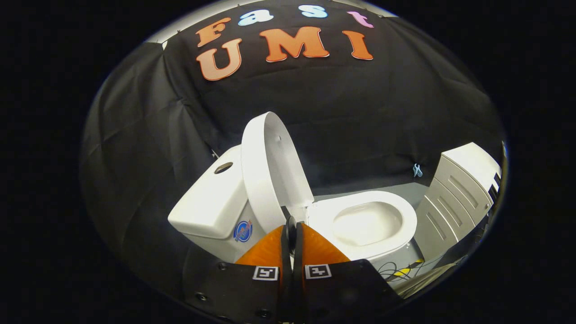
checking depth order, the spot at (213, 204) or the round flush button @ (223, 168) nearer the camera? The spot at (213, 204)
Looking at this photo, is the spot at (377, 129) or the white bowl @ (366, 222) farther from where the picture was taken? The spot at (377, 129)
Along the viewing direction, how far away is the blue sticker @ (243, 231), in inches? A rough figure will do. 9 inches
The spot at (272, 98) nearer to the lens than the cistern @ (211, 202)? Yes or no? No
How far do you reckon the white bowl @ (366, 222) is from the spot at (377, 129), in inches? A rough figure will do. 28 inches
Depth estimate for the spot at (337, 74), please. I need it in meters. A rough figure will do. 0.67 meters
